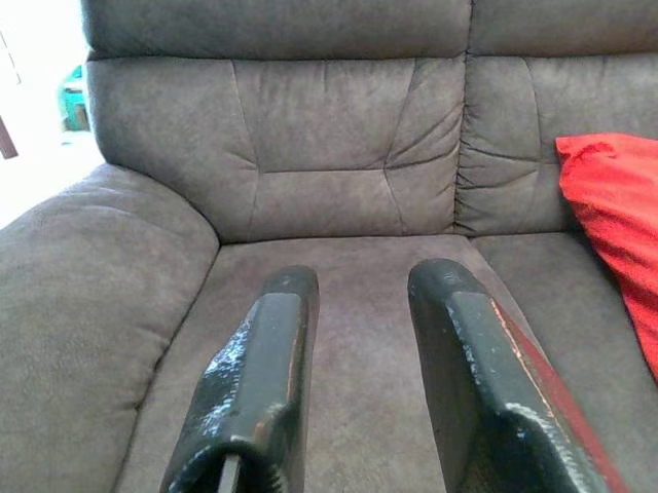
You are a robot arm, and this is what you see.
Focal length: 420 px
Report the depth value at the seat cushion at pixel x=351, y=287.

about 23.6 inches

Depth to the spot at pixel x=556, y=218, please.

about 29.8 inches

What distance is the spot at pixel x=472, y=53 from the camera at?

about 29.2 inches

